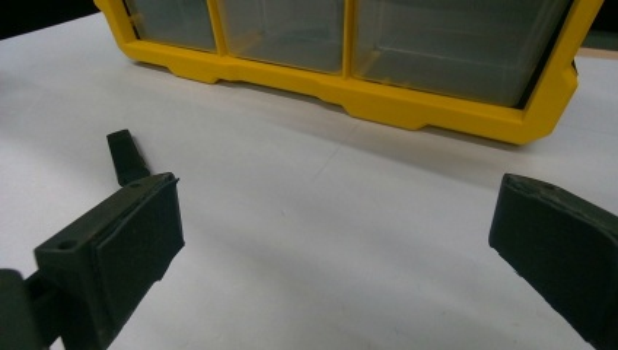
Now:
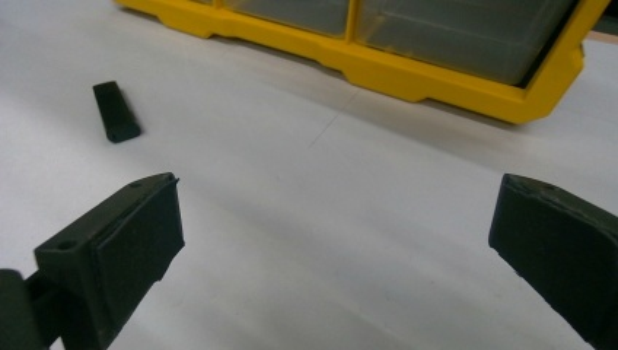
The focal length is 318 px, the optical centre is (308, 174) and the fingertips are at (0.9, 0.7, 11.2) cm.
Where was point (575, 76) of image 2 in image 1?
[571, 94]
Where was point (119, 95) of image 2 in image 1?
[131, 142]
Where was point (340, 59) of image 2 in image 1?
[339, 94]
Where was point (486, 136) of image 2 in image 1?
[490, 158]
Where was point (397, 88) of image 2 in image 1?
[396, 117]
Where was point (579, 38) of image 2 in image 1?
[569, 57]
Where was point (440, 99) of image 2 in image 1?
[441, 126]
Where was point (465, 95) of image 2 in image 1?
[464, 120]
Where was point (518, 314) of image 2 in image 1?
[539, 343]
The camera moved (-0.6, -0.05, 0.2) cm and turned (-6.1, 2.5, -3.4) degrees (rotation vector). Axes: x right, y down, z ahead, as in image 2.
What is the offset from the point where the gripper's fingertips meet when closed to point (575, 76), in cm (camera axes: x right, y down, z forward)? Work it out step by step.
Match in image 1: (571, 94)
Lens distortion: small
Corrected for the turn = (571, 94) rotated by (6.1, -2.5, 3.4) degrees = (561, 76)
Disparity in x = 561 - 575 = -14 px
Pixels from centre = 561 - 308 = 253 px
Depth = (focal length × move right - pixels from centre × move ahead) / disparity = (318 × (-0.6) - 253 × 0.2) / (-14) = (-190.8 - 50.6) / (-14) = -241.4 / (-14) = 17.2 cm
Right of the camera ≈ 14.6 cm
Down from the camera ≈ -5.4 cm
Offset = (right, down, depth) - fingertips = (14.6, -5.4, 17.2) - (0.9, 0.7, 11.2) = (13.7, -6.1, 6.0) cm
Between the fingers? no
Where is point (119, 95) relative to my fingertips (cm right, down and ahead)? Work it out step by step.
Match in image 1: (131, 142)
Lens distortion: small
Corrected for the turn = (131, 142) rotated by (6.1, -2.5, 3.4) degrees = (112, 95)
Disparity in x = 112 - 119 = -7 px, too small to triangulate
Depth by eye ≈ 20.6 cm
Right of the camera ≈ -12.4 cm
Down from the camera ≈ -5.2 cm
Offset = (right, down, depth) - fingertips = (-12.4, -5.2, 20.6) - (0.9, 0.7, 11.2) = (-13.3, -5.9, 9.4) cm
Between the fingers? no
